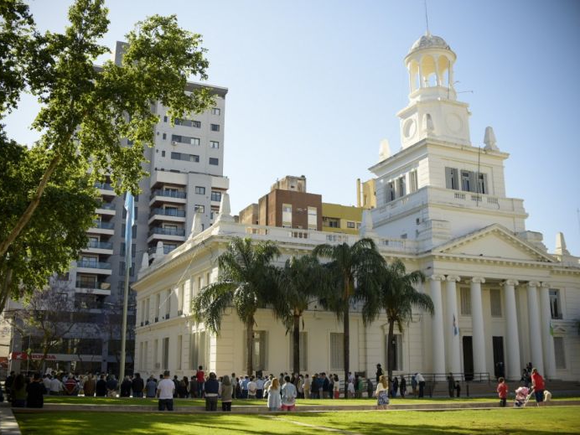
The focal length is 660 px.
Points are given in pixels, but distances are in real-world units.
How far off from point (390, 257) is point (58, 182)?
2340 cm

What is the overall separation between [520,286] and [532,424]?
30.5m

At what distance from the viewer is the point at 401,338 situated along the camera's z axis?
147 ft

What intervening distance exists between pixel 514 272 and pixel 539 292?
10.5ft

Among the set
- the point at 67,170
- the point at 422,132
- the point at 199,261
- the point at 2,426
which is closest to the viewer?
the point at 2,426

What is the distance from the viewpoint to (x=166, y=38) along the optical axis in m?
25.0

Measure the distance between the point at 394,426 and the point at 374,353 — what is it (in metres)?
24.0

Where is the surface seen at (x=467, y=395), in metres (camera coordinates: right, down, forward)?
(10.22, 10.25, 38.22)

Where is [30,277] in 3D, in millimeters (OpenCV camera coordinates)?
(-13432, 3125, 33858)

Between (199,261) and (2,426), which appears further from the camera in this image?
(199,261)

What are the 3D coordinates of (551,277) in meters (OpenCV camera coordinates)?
(19.98, 4.56, 50.86)

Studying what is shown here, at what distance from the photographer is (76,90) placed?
2335 cm

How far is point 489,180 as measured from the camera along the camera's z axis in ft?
174

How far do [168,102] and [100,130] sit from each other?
2892 mm

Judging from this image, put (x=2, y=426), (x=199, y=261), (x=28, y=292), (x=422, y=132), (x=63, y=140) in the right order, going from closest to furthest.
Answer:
(x=2, y=426)
(x=63, y=140)
(x=28, y=292)
(x=199, y=261)
(x=422, y=132)

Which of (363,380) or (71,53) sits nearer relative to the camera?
(71,53)

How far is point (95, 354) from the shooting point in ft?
256

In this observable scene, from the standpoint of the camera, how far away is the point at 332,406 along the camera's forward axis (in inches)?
1067

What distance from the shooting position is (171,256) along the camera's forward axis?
5120 centimetres

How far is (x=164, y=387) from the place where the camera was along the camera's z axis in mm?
24441

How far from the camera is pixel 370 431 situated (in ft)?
59.6

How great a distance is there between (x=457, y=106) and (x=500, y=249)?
13.1m
